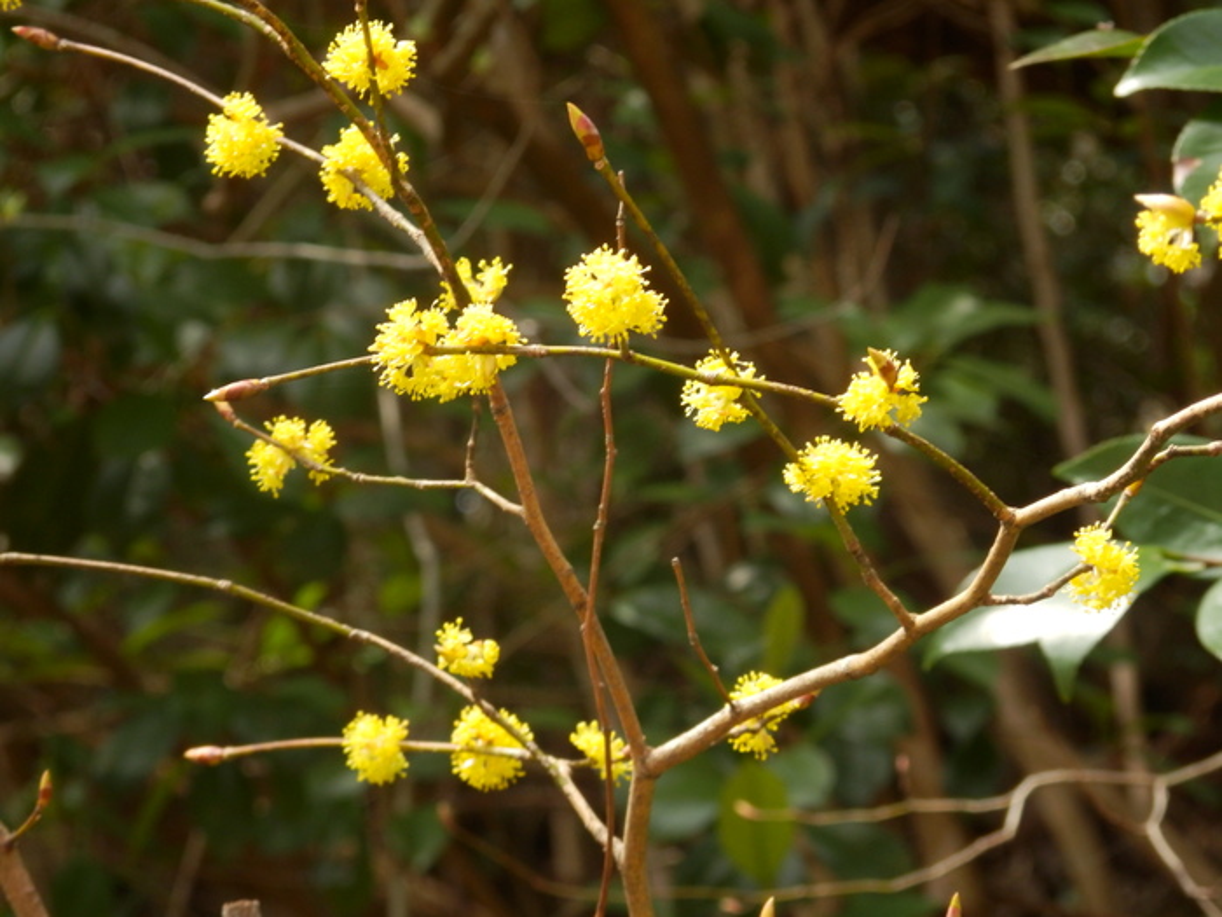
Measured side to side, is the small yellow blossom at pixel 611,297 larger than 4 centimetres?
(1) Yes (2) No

2

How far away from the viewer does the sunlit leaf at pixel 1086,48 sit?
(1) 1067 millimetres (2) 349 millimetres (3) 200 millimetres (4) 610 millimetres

4

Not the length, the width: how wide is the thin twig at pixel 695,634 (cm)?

0.2 centimetres

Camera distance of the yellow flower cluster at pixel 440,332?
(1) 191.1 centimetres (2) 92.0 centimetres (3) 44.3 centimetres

3

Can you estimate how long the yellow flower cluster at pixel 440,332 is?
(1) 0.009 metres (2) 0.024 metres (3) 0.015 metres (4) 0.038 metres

4

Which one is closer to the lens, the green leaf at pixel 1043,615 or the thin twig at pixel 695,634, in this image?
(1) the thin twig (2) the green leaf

1

